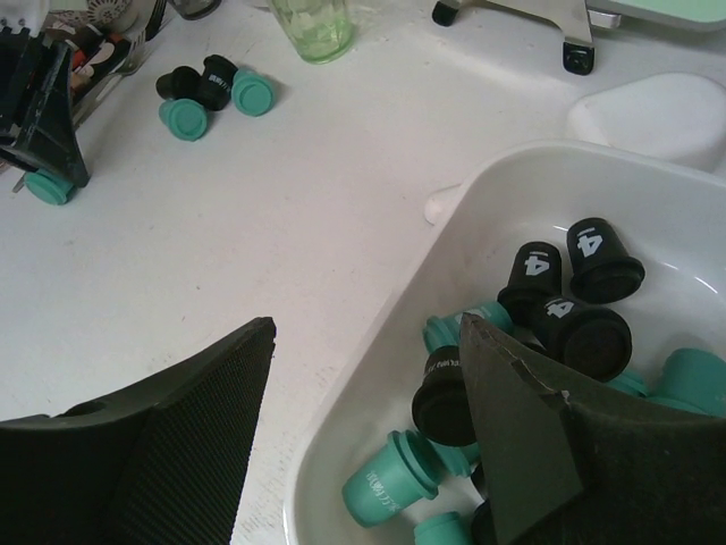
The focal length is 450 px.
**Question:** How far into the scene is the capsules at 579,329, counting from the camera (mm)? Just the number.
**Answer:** 187

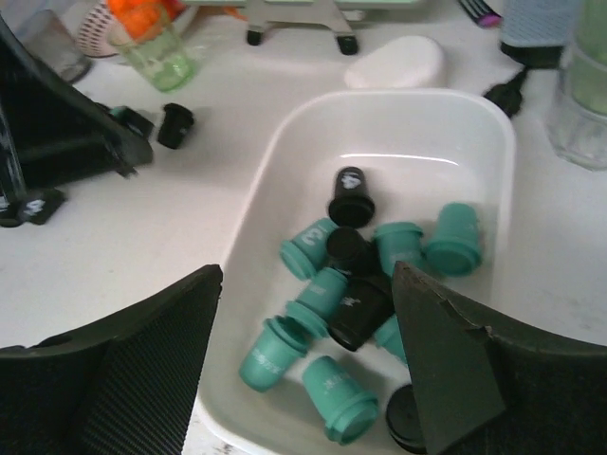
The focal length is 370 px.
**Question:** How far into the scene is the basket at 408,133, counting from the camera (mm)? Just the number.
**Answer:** 290

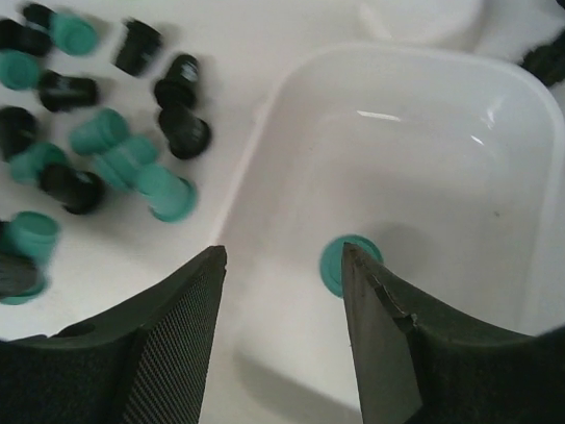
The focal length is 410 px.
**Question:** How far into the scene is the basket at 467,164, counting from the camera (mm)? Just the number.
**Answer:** 274

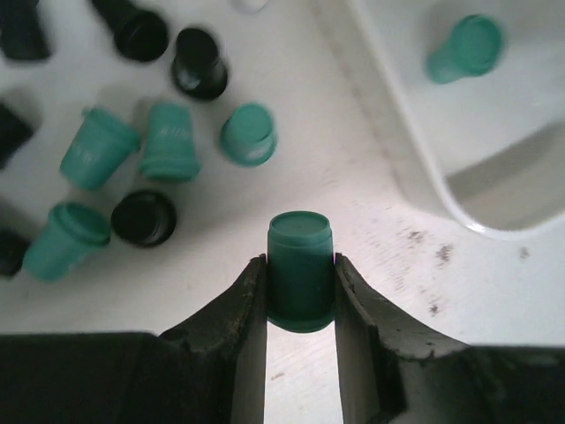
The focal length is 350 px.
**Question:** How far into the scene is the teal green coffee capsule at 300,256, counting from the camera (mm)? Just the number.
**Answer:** 127

